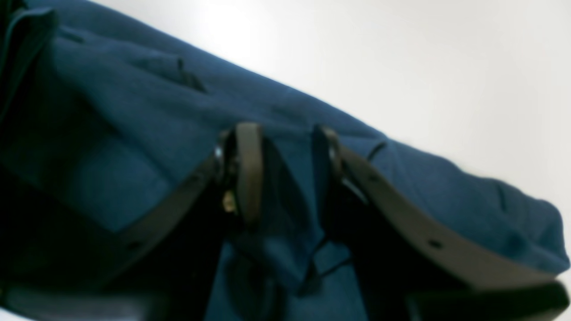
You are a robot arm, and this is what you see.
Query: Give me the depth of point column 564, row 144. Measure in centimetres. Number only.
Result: 12
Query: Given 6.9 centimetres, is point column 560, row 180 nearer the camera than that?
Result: no
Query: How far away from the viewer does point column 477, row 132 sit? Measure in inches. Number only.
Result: 5
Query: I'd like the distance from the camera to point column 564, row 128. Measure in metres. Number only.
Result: 0.12
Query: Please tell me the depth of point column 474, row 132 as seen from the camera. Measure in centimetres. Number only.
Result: 12
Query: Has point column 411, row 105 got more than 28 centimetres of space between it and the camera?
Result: no
